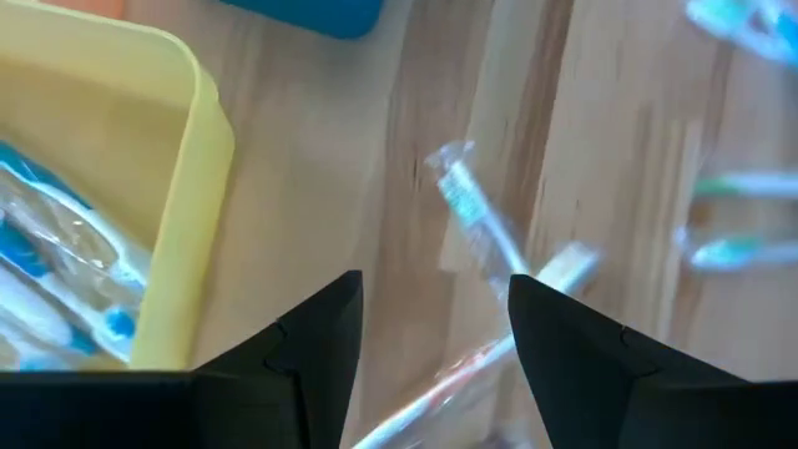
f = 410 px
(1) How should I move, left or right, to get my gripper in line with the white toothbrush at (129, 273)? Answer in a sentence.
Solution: The white toothbrush at (129, 273) is positioned to the gripper's left.
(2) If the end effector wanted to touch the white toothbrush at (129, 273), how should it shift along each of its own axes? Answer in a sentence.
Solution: Using the gripper's own axes, the move from the fingertips to the white toothbrush at (129, 273) is 0.134 m to the left, 0.026 m down and 0.067 m forward.
